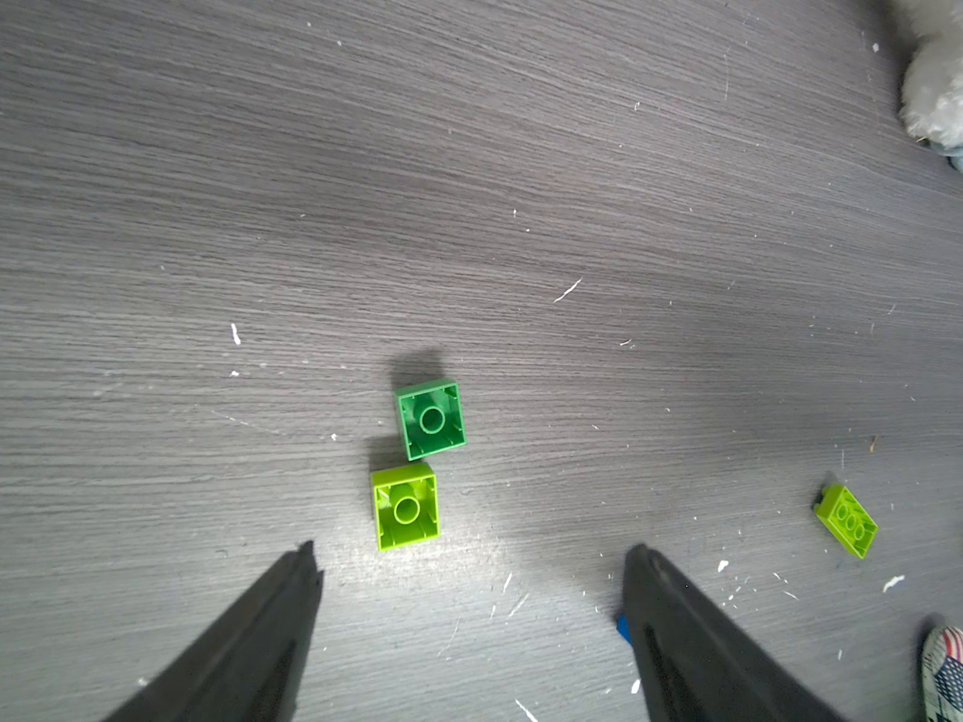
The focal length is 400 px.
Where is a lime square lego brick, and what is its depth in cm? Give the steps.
Location: (406, 485)
Edge pixels: (374, 509), (437, 502)
Apparent size = √((437 - 374)² + (509 - 502)²) = 63 px
Real size ≈ 3.3 cm
Distance from the camera = focal length · real size / apparent size = 400 · 3.3 / 63 = 21.0 cm
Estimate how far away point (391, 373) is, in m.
0.220
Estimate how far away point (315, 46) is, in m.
0.200
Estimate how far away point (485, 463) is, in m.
0.241
